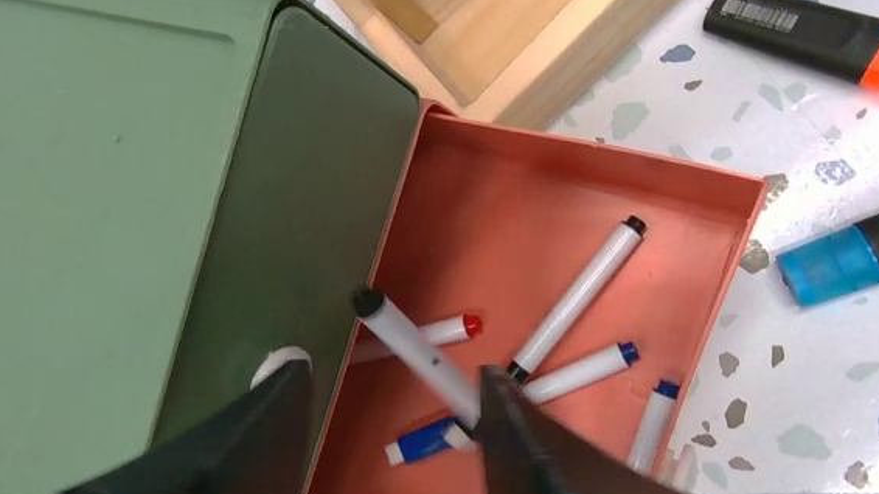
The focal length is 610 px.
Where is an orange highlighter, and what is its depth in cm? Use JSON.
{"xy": [864, 50], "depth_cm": 25.3}
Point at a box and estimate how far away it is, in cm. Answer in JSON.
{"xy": [505, 210], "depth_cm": 25.2}
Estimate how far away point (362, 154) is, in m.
0.173
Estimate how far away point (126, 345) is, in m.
0.146
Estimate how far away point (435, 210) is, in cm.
26.5
